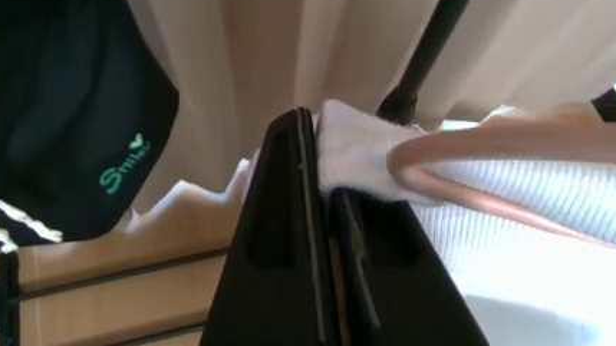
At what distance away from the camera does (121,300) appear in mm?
1121

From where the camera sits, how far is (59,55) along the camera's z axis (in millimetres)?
375

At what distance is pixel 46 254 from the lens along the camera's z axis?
44.56 inches

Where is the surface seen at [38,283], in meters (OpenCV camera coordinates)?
(-0.664, 0.272, 1.111)

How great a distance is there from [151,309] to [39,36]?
2.963ft

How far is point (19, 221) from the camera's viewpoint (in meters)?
0.378

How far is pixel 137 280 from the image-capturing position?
3.764ft

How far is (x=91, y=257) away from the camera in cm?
115.6

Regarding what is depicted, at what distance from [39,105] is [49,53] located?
0.144 feet

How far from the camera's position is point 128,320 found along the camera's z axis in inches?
43.42

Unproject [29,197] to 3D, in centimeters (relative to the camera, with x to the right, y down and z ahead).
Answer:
(-24.1, 2.1, 38.7)

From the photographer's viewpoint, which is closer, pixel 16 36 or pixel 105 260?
pixel 16 36

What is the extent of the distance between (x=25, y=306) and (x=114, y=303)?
21.1cm

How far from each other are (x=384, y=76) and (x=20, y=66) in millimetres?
668

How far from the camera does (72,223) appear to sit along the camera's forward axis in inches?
18.45

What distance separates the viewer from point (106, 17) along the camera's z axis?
41.2cm

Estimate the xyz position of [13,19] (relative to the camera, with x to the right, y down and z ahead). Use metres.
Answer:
(-0.218, -0.113, 0.322)

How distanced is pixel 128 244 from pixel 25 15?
93.5cm

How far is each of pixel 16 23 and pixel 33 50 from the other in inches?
1.08
